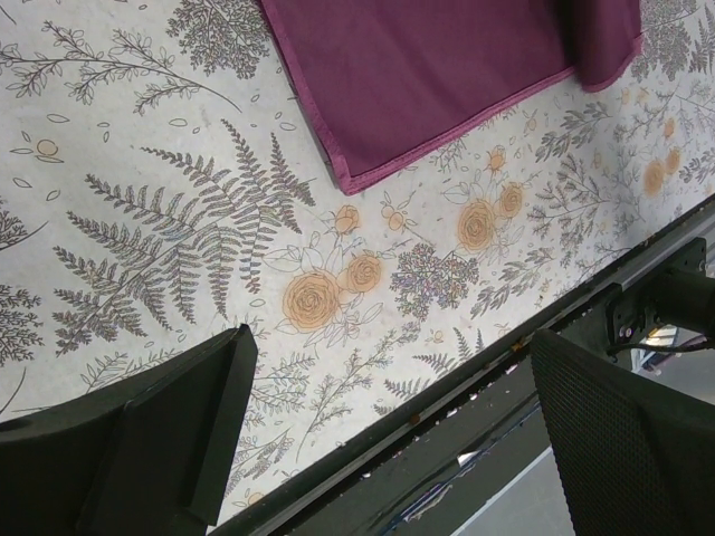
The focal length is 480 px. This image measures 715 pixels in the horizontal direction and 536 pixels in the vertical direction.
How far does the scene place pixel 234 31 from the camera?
25.9 centimetres

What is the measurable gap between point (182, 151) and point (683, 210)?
0.554 metres

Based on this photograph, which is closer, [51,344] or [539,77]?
[51,344]

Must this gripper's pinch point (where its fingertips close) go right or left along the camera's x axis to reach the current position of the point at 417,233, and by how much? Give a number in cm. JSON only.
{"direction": "right", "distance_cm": 3.4}

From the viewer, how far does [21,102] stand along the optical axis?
223 mm

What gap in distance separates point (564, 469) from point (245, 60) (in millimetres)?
248

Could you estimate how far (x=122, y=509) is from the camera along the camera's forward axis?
0.082 m

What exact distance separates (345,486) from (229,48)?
0.304 m

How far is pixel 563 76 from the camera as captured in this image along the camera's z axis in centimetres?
38.7

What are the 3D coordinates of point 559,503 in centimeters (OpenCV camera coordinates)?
(22.6, 26.4, 51.6)

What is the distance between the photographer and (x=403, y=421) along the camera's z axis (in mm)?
380

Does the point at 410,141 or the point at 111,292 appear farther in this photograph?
the point at 410,141

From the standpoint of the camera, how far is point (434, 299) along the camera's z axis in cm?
36.7

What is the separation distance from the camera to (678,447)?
0.067m

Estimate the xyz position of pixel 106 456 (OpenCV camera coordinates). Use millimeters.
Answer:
(-39, 30, 78)

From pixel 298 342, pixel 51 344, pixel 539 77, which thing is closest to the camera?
pixel 51 344

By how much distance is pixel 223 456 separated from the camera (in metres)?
0.126

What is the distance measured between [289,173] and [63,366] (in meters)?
0.156

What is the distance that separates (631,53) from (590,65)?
4.1 centimetres

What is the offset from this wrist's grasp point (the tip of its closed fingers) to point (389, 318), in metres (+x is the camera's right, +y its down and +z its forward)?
(0.014, 0.017, 0.200)

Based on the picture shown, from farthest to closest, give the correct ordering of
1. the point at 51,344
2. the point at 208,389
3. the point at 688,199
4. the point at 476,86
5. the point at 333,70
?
1. the point at 688,199
2. the point at 476,86
3. the point at 333,70
4. the point at 51,344
5. the point at 208,389

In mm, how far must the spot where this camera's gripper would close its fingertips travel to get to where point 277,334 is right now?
170

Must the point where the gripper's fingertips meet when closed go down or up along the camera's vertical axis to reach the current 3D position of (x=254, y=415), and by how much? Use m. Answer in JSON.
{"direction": "down", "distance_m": 0.074}

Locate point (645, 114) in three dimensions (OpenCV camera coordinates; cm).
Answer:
(29.0, -15.5, 46.0)

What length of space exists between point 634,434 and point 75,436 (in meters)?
0.089

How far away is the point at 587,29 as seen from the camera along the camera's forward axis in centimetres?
36.2

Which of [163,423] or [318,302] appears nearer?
[163,423]
